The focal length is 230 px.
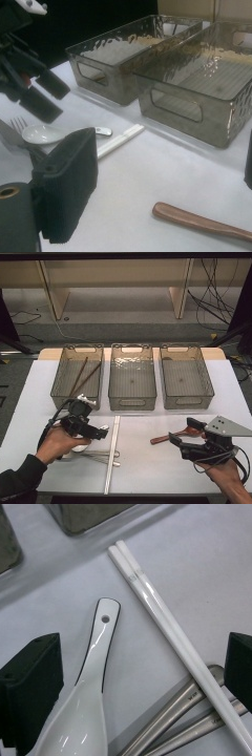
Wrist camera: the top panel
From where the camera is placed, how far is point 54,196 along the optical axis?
0.07 metres

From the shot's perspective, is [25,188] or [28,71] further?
[28,71]

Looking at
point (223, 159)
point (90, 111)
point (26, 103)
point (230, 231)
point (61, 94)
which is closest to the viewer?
point (230, 231)

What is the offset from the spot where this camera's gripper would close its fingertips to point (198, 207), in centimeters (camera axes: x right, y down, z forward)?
(5.5, 7.9, 12.1)

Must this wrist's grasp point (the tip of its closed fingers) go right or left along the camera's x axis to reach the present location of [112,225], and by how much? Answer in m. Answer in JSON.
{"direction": "left", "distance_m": 0.034}

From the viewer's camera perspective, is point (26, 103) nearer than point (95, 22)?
Yes

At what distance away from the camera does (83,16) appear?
0.73 meters

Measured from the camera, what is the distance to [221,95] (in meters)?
0.37

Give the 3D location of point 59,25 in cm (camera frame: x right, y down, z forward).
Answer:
(-19.2, -29.3, 68.9)

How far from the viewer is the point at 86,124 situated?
385 millimetres

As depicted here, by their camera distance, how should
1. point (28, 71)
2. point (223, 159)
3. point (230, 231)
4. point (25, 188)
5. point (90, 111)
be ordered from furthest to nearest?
point (90, 111) → point (28, 71) → point (223, 159) → point (230, 231) → point (25, 188)

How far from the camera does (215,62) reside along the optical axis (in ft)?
1.53

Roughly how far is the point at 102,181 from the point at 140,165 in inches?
2.00

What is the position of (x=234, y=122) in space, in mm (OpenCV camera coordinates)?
(132, -4, 265)

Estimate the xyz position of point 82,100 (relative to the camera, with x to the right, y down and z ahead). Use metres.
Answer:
(-0.081, -0.049, 0.447)

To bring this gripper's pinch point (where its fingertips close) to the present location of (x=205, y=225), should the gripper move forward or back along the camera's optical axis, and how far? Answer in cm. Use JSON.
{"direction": "forward", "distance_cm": 9.6}

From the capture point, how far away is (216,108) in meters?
0.25

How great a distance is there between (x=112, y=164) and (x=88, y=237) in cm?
9.6

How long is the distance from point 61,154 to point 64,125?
1.068ft

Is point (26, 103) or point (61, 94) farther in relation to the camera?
point (61, 94)

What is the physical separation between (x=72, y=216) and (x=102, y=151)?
0.807 feet

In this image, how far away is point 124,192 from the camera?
266 millimetres

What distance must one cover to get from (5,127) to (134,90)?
0.22 m

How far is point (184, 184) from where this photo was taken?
25.7 cm

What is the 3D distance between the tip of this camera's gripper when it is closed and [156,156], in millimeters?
192

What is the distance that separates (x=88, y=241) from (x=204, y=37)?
399 mm

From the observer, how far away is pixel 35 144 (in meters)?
0.36
